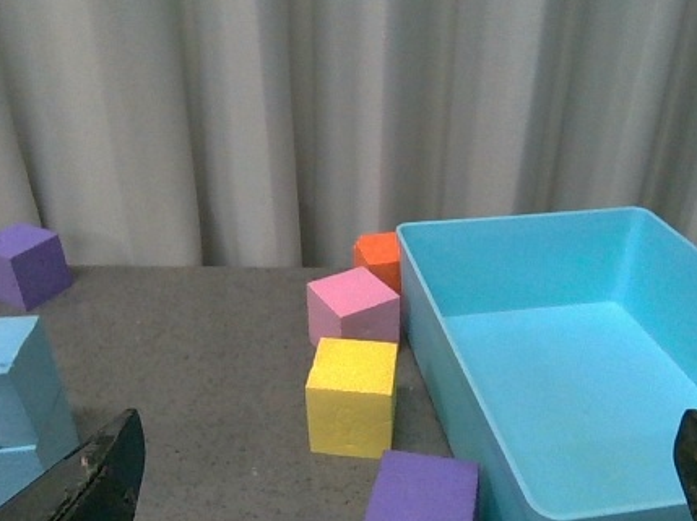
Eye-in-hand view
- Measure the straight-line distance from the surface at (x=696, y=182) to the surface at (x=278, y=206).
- 17.0in
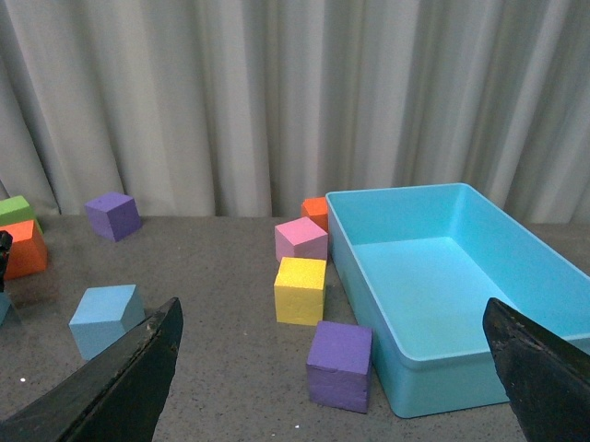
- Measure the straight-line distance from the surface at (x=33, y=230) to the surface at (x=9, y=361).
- 8.8in
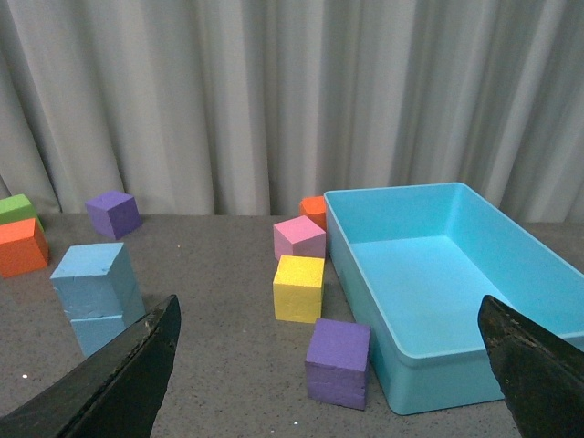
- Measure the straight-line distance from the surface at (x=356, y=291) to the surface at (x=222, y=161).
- 15.2in
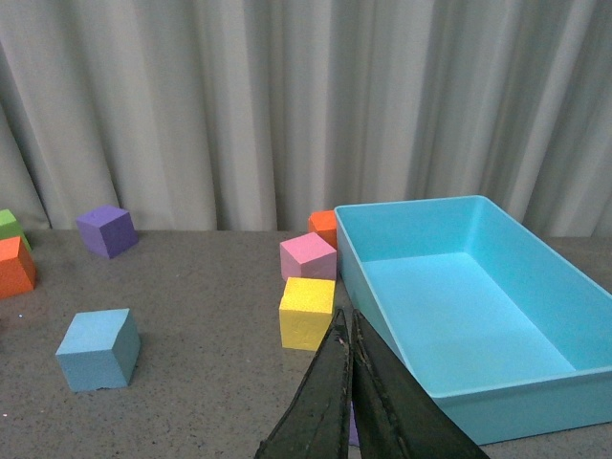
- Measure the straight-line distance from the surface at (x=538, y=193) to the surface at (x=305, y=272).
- 18.1in
